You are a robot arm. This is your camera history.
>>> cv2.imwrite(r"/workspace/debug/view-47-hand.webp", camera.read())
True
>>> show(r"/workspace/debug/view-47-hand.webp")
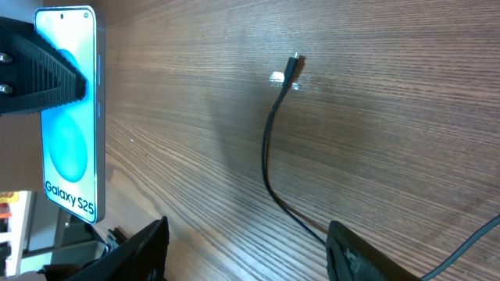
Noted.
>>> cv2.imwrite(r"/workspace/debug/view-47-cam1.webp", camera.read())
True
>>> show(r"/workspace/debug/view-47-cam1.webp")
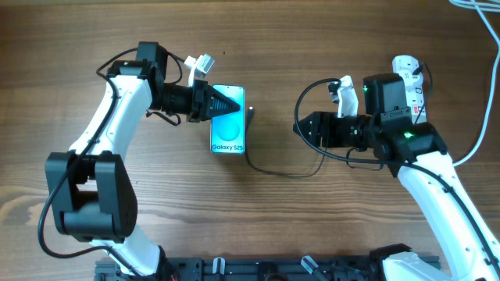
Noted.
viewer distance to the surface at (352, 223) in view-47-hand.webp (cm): 24.6
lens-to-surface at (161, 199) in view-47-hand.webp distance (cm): 45.4
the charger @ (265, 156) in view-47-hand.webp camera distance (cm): 31.5
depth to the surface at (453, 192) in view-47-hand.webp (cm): 19.9
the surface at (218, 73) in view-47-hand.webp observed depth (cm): 37.9
